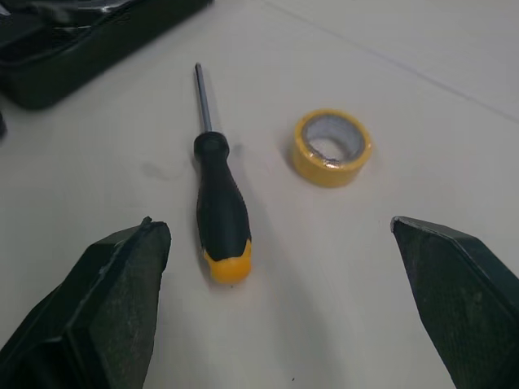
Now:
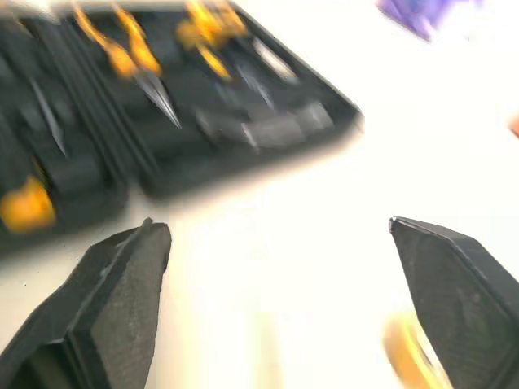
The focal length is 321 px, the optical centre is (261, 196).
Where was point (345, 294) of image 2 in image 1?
[246, 136]
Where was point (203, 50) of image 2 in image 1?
out of view
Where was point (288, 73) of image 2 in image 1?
out of view
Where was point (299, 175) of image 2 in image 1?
[180, 52]
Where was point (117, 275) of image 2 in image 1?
on the gripper
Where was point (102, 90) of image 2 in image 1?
out of view
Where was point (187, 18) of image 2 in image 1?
out of view
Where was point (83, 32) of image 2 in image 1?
out of view
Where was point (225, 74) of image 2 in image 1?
out of view
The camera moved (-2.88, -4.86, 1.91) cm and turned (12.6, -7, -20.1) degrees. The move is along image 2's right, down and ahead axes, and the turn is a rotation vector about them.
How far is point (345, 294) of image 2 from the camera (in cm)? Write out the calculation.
In image 1: (246, 136)
Lens distortion: small
With the camera's turn undone = (246, 136) rotated by (-12.6, 7, 20.1) degrees = (294, 211)
Disparity in y = 211 - 294 = -83 px
Pixels from centre = 211 - 196 = 15 px
Depth = (focal length * move down - pixels from centre * move ahead) / disparity = (321 * (-4.86) - 15 * 1.91) / (-83) = (-1560.06 - 28.65) / (-83) = -1588.71 / (-83) = 19.1 cm
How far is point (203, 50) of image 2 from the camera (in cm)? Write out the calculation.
In image 1: out of view, so can't triangulate
Depth ~ 29.4 cm
